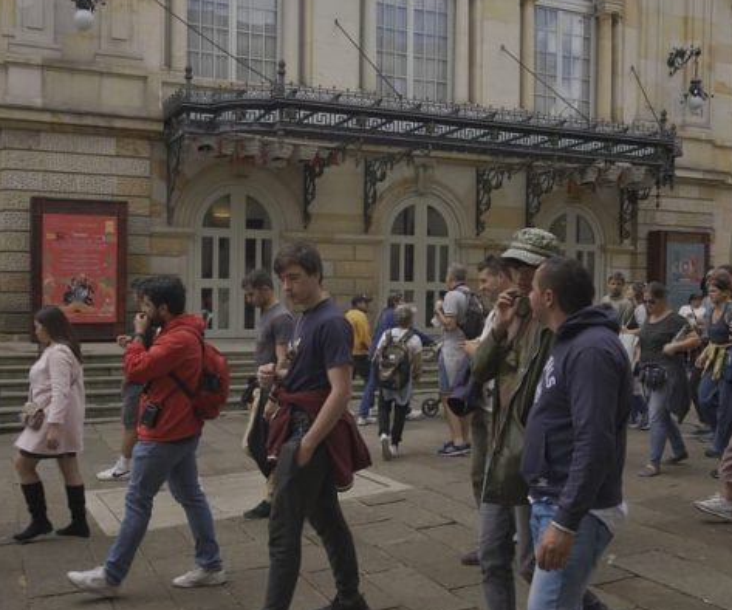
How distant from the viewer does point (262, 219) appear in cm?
1666

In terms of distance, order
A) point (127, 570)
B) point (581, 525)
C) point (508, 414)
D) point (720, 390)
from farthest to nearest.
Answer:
point (720, 390) → point (127, 570) → point (508, 414) → point (581, 525)

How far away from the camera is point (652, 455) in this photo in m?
8.00

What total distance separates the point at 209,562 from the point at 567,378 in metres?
2.84

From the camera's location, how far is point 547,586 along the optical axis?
2.95 m

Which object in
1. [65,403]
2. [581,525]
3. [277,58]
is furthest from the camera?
[277,58]

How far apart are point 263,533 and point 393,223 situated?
12213mm

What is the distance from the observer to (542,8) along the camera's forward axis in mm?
19619

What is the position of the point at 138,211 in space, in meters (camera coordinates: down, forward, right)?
(-1.71, 15.25, -4.15)

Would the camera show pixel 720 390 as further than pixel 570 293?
Yes

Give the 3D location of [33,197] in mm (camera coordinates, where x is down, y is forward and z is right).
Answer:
(-1840, 14254, -5690)

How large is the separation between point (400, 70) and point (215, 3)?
4077 millimetres

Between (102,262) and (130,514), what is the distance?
35.3ft

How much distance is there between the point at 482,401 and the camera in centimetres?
511

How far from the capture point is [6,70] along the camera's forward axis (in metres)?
14.2

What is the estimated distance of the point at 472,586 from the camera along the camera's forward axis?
5.00 meters

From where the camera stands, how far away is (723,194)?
21.8 m

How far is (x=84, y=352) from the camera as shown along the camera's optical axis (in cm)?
1349

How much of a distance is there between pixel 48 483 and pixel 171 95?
31.4 feet

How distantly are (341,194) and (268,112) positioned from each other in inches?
118

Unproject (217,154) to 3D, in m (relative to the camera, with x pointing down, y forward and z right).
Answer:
(-2.65, 14.78, -2.62)

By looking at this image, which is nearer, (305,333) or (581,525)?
(581,525)

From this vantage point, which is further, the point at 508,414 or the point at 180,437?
the point at 180,437
